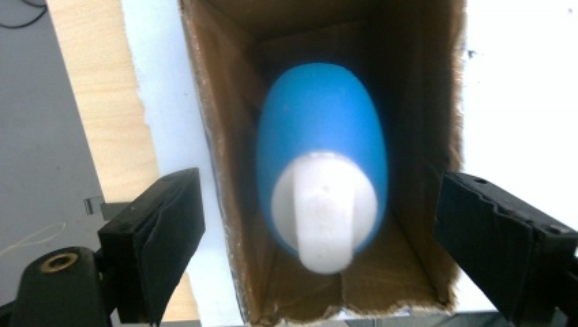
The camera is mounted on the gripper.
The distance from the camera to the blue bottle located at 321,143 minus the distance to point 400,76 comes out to -2.6 in.
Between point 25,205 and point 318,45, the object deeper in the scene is point 25,205.
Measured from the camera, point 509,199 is 2.9 in away.
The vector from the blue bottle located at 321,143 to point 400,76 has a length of 3.7 in.
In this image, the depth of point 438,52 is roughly 4.6 in.
